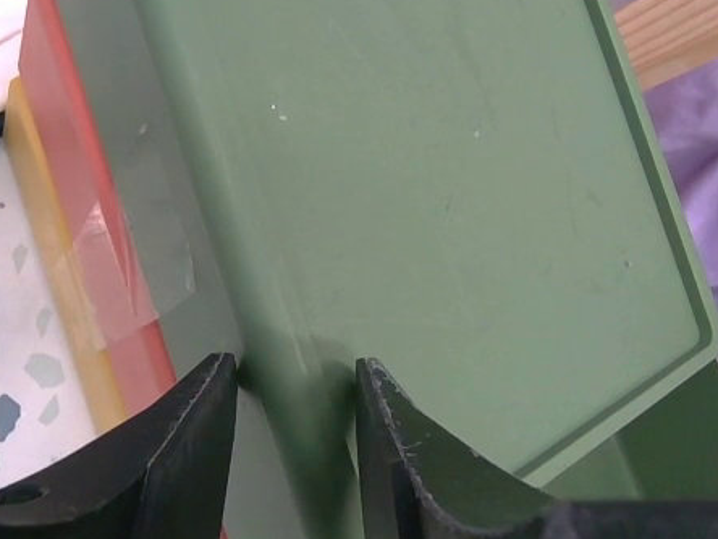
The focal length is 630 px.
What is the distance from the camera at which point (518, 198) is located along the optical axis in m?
0.19

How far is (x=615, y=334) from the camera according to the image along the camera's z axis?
0.679 feet

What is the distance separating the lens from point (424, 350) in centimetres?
16.3

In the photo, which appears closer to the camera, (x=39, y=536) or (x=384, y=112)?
(x=39, y=536)

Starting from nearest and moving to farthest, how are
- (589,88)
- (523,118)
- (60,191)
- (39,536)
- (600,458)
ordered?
(39,536)
(523,118)
(589,88)
(60,191)
(600,458)

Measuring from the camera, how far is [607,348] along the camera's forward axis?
0.20 metres

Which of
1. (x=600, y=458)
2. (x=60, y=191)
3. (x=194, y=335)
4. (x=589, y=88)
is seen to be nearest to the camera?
(x=194, y=335)

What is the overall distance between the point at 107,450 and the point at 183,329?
87 millimetres

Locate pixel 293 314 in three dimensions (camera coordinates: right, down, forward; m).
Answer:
(-0.015, 0.010, 0.142)

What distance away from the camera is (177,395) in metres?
0.11

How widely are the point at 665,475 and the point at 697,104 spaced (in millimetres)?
249

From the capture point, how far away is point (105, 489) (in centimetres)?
7.3

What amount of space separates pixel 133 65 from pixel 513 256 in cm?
11.6

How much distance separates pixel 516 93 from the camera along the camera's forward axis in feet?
0.66

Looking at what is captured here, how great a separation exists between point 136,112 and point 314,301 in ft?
0.22

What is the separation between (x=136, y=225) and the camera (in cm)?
18.2

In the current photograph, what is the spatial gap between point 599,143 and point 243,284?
14.5 cm

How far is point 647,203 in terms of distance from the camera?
232 millimetres

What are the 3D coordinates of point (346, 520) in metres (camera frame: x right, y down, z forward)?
(-0.003, 0.056, 0.140)

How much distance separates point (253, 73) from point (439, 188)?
60mm

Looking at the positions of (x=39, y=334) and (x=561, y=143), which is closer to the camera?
(x=561, y=143)

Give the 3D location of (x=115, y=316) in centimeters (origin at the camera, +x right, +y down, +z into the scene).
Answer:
(-9.0, 1.7, 22.8)

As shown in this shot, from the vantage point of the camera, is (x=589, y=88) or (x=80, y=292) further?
(x=80, y=292)
